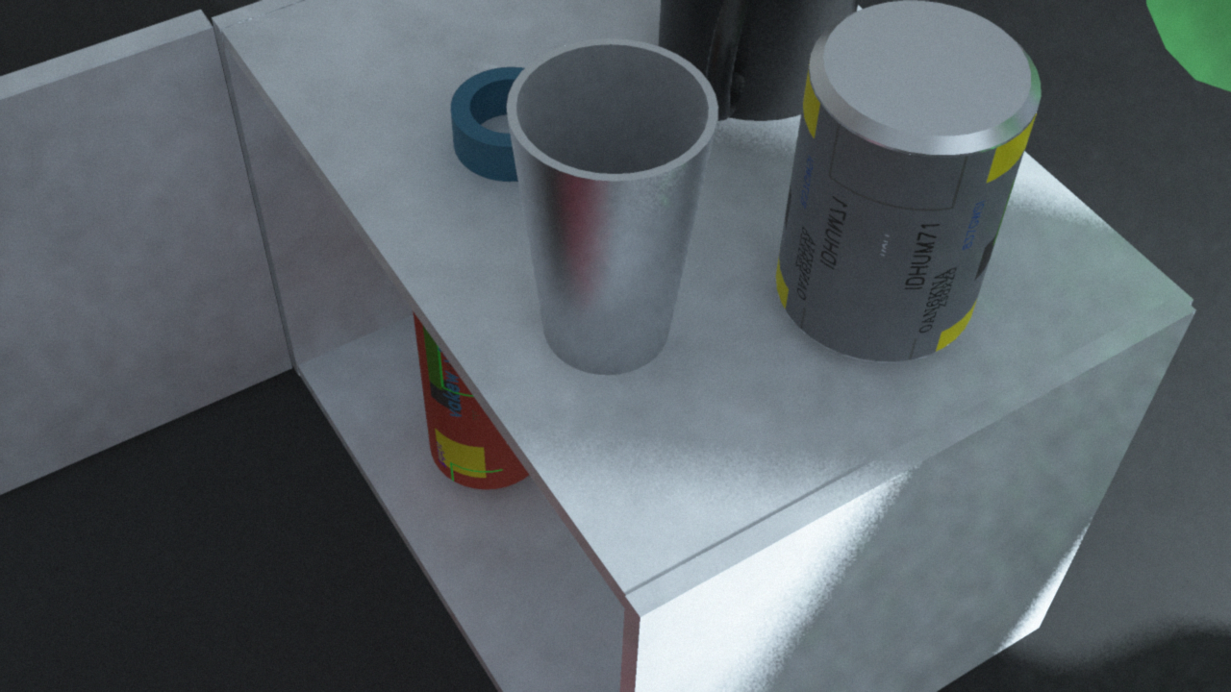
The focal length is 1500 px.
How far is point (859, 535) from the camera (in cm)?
52.8
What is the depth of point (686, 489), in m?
0.504
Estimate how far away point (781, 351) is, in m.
0.543
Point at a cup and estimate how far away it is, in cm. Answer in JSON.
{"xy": [610, 221], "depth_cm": 46.2}
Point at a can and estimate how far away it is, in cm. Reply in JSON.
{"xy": [901, 177], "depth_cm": 46.6}
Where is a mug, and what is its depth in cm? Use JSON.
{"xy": [760, 52], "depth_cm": 59.3}
